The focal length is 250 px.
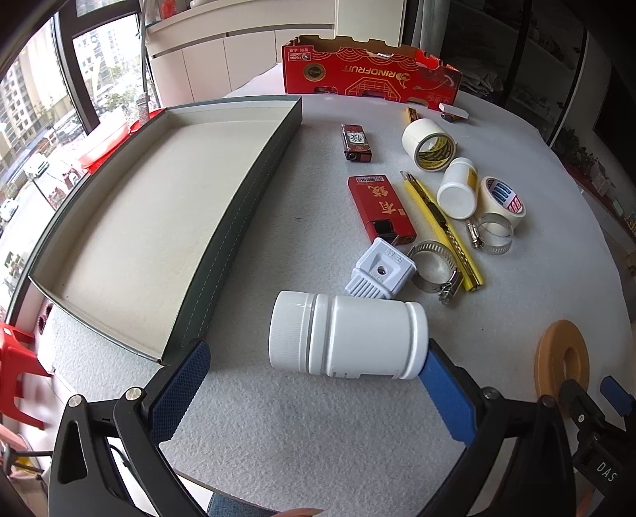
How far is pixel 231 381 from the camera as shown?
0.118 metres

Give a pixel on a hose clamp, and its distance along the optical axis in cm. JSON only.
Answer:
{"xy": [435, 267], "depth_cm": 15.5}

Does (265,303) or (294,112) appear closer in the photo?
(265,303)

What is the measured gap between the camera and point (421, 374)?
0.098m

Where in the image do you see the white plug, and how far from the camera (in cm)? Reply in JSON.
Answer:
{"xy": [380, 271], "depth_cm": 13.9}

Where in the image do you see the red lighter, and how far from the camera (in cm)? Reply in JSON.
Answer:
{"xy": [380, 207], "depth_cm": 16.9}

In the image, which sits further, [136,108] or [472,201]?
[136,108]

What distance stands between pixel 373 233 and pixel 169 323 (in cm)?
14.3

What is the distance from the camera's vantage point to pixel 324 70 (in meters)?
0.277

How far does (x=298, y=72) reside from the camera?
28.3 centimetres

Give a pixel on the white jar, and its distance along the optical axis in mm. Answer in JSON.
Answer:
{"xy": [346, 336], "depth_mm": 97}

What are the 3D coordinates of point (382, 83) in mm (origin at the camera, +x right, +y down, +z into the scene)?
(111, -295, 287)

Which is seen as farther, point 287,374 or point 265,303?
point 265,303

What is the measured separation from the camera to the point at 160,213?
173 mm

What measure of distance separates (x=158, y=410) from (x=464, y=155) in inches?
14.02

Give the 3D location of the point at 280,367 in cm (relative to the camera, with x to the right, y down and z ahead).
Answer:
(-1.4, 4.2, 10.2)

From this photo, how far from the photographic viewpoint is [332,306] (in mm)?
104

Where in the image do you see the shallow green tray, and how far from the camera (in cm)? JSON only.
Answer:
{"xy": [239, 223], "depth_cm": 15.2}

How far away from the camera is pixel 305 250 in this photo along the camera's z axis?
16.1 centimetres

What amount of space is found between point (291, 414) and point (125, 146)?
0.326 metres

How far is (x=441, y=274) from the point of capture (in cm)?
15.2

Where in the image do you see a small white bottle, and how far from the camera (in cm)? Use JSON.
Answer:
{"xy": [457, 193], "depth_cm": 15.8}

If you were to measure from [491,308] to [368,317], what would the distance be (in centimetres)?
11.2
